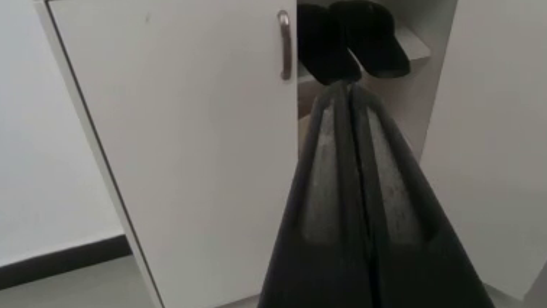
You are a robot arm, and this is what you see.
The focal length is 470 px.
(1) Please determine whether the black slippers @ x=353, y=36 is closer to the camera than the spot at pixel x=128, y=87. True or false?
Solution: False.
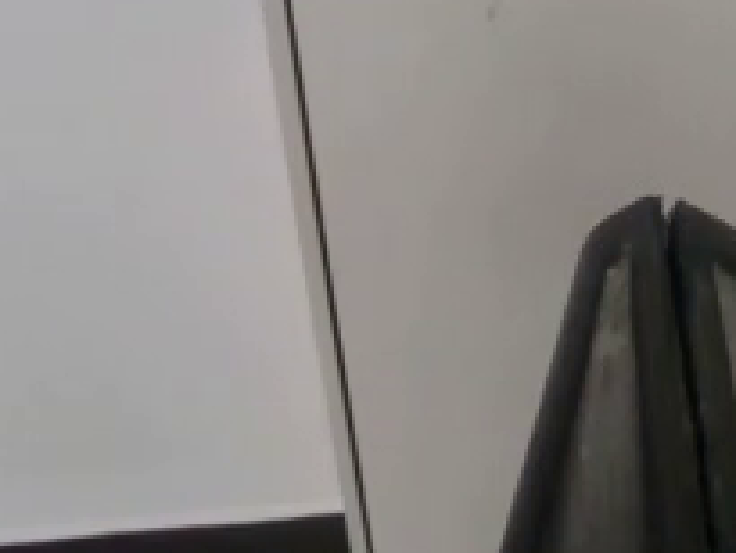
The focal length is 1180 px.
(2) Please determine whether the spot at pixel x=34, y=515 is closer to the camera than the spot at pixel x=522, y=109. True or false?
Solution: False.
